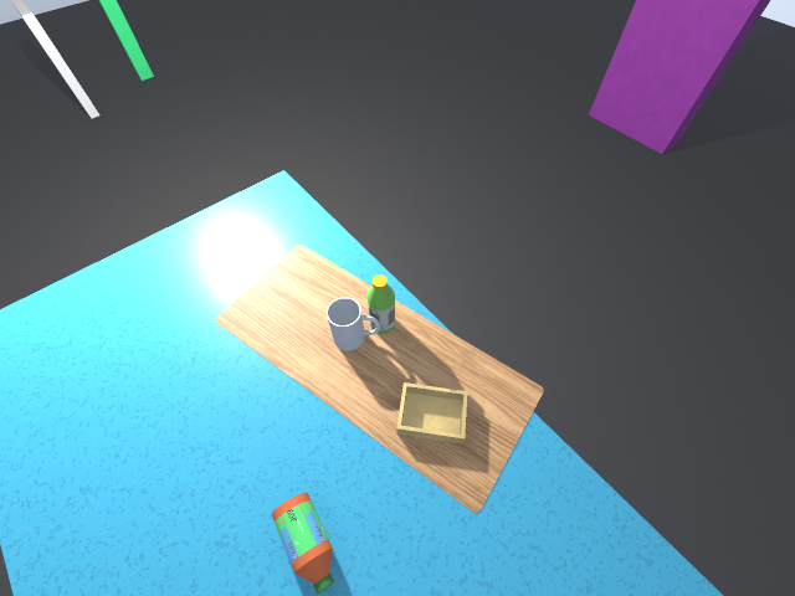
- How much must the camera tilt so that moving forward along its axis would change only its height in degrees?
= 34
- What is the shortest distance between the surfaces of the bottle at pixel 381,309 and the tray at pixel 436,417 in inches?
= 5
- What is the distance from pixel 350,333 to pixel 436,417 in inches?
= 9
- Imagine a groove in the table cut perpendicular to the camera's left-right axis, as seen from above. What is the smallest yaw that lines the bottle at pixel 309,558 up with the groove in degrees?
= 31
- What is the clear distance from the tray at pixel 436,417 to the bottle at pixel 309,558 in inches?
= 7
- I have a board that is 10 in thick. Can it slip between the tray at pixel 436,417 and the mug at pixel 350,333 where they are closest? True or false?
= False.
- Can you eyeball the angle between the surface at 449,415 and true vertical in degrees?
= 90
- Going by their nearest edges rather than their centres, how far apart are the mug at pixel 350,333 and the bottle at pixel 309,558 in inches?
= 11
